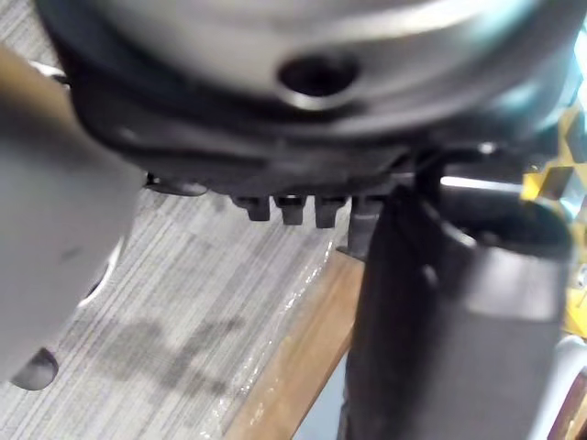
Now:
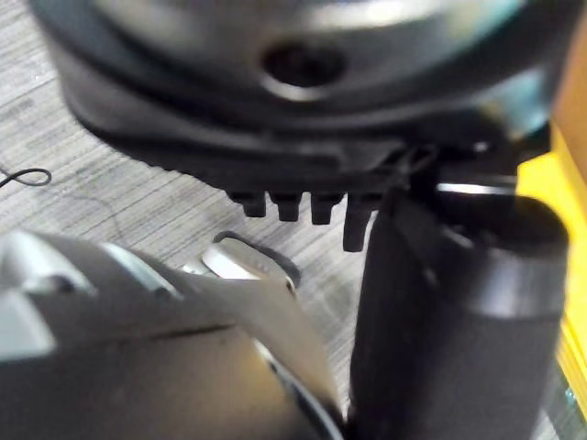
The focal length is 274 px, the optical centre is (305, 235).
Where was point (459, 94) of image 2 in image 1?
moved
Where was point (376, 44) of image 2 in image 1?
moved
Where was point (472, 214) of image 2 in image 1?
on the gripper
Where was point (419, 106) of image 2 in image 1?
moved
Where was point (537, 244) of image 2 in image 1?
on the gripper
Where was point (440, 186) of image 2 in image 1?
moved
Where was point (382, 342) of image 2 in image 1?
on the gripper
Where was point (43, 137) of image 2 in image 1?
out of view
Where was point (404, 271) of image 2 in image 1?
on the gripper
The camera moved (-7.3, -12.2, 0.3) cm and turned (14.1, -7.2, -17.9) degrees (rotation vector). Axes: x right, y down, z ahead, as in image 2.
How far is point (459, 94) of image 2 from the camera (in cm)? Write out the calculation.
In image 1: it moved, so can't triangulate
Depth by eye: about 4.2 cm
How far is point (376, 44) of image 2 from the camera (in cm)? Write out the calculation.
In image 1: it moved, so can't triangulate
Depth by eye: about 3.8 cm
